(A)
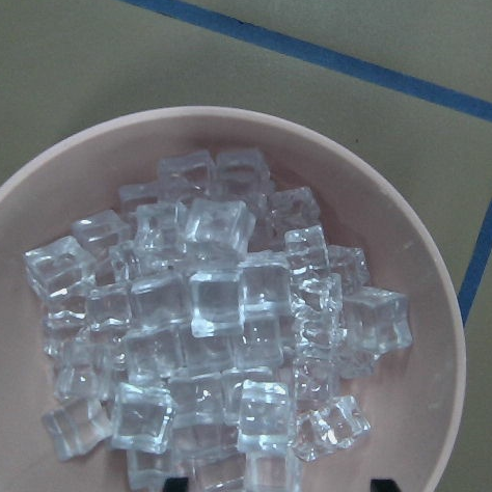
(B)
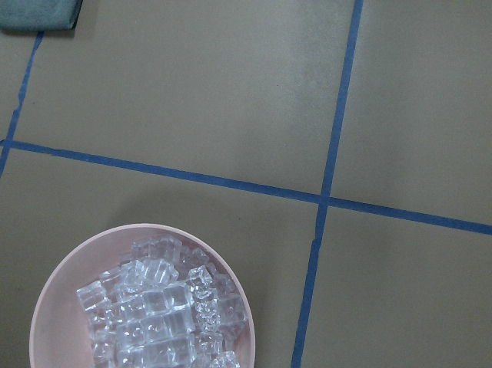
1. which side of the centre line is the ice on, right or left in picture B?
left
